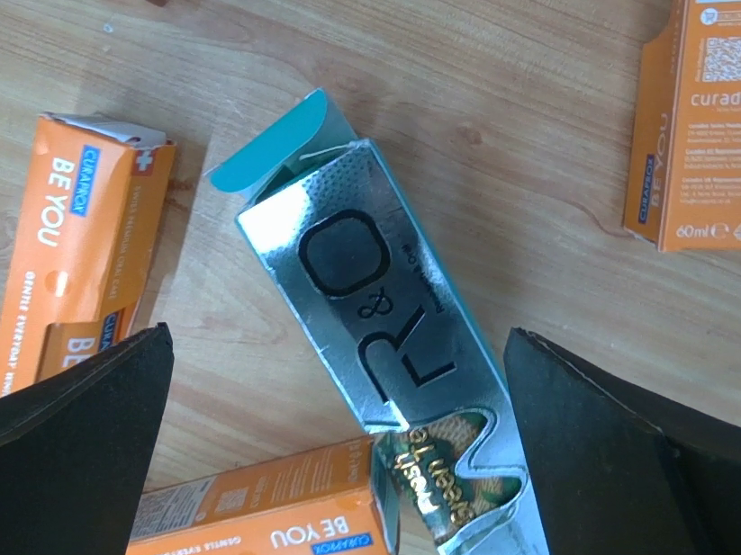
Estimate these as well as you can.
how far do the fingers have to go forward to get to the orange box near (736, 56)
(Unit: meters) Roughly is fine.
Approx. 0.06 m.
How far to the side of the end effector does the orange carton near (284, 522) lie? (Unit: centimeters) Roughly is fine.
2 cm to the left.
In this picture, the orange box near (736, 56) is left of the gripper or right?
Right.
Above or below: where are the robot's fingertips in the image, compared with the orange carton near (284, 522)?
Above.
